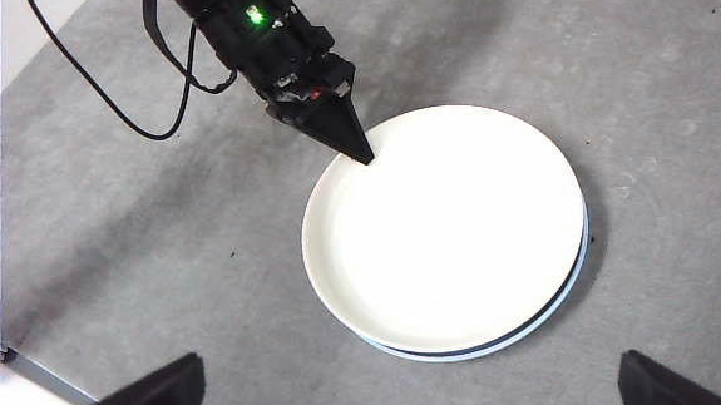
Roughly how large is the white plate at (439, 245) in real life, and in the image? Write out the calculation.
Physical span: about 20.3 cm
Edges: (335, 315), (553, 144)
Apparent span = sqrt((553 - 335)^2 + (315 - 144)^2) = 277 px
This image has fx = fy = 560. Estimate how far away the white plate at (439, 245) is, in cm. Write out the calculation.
Distance from the camera = focal length * physical span / apparent span = 560 * 20.3 / 277 = 41.0 cm
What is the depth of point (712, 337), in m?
0.353
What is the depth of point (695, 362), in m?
0.349
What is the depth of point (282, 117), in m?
0.432
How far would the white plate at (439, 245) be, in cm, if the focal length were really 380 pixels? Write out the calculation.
Distance from the camera = focal length * physical span / apparent span = 380 * 20.3 / 277 = 27.8 cm
